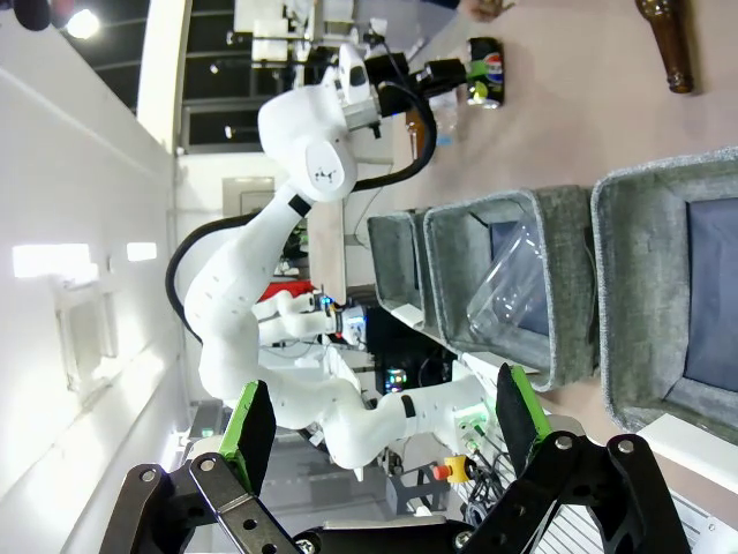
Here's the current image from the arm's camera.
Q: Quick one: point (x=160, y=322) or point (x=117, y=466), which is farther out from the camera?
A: Point (x=160, y=322).
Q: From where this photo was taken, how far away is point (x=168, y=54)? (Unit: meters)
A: 4.37 m.
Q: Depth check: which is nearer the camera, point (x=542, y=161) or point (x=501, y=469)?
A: Point (x=542, y=161).
